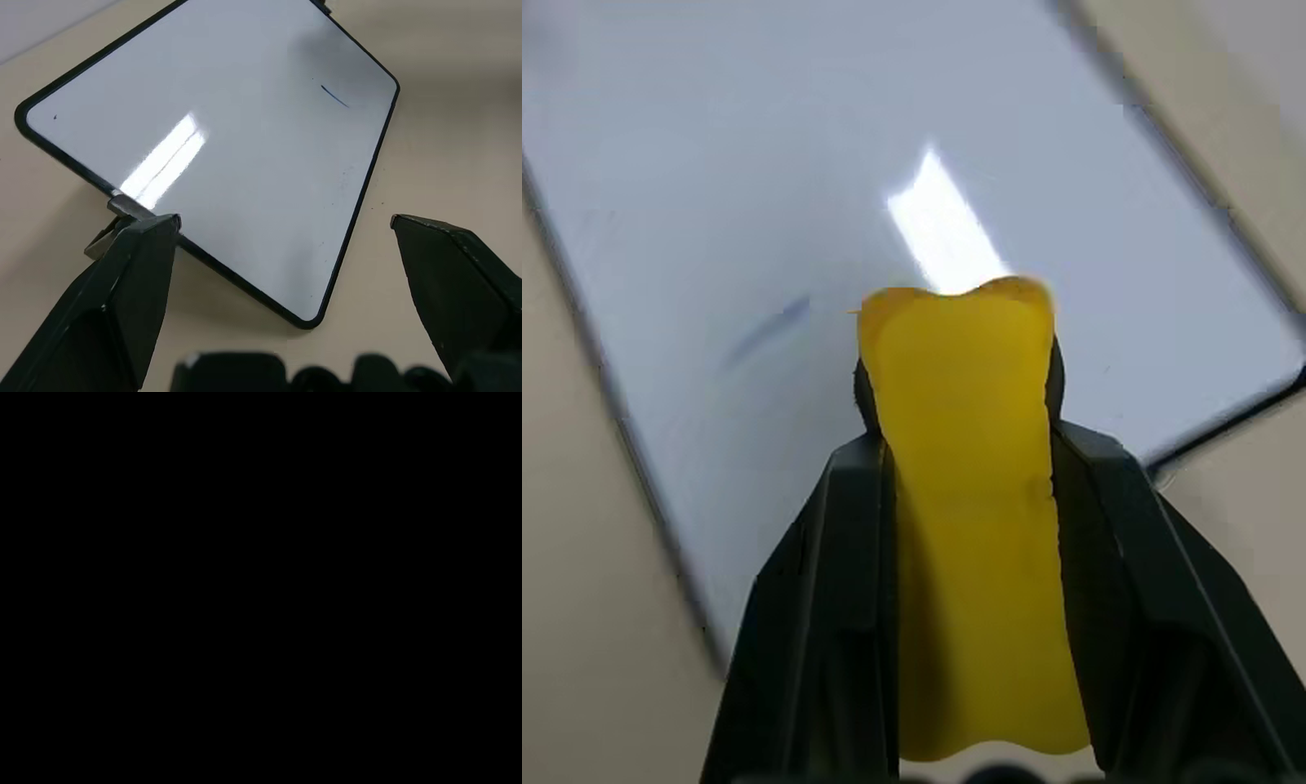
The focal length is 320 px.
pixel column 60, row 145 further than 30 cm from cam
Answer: no
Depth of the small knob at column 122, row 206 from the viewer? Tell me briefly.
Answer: Looks like 15.4 cm.
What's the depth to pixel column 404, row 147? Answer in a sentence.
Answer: Pixel column 404, row 147 sits about 28.0 cm away.
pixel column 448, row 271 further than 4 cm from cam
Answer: yes
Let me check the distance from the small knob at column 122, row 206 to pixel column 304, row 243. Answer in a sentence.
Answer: They're about 10.9 cm apart.
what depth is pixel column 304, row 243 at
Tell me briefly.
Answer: 20.4 cm or so.
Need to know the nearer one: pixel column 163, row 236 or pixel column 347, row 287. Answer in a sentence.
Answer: The nearer one is pixel column 163, row 236.
